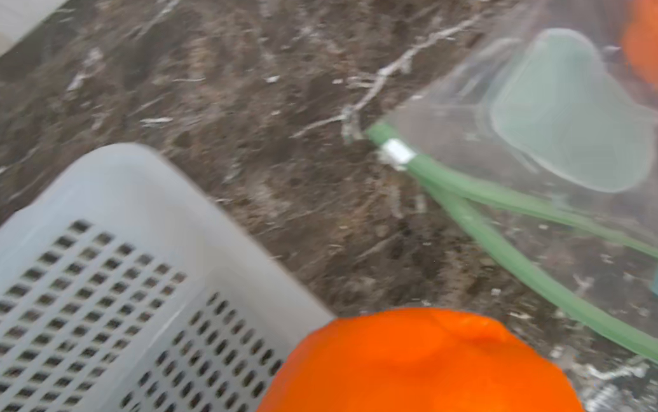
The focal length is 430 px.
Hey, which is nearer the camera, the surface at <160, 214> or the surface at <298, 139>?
the surface at <160, 214>
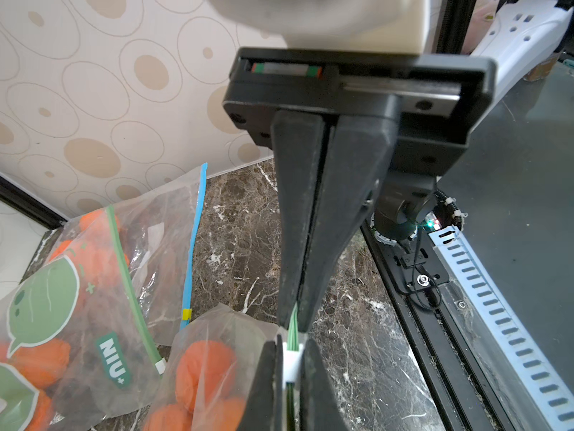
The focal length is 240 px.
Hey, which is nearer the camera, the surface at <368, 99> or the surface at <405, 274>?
the surface at <368, 99>
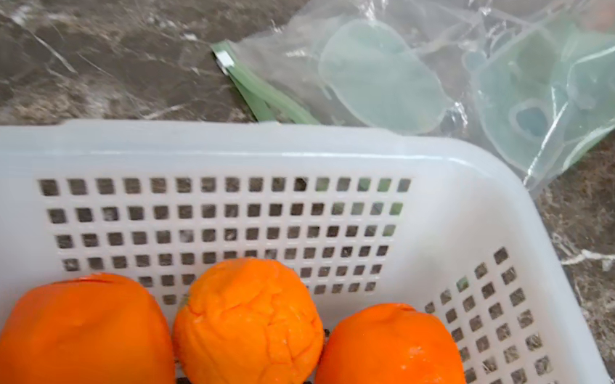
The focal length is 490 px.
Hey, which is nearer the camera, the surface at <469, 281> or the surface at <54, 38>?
the surface at <469, 281>
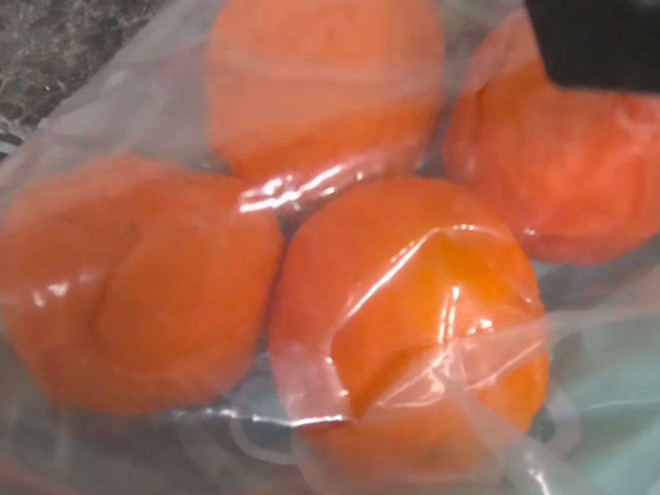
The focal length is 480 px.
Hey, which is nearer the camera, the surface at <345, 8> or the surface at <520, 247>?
the surface at <520, 247>
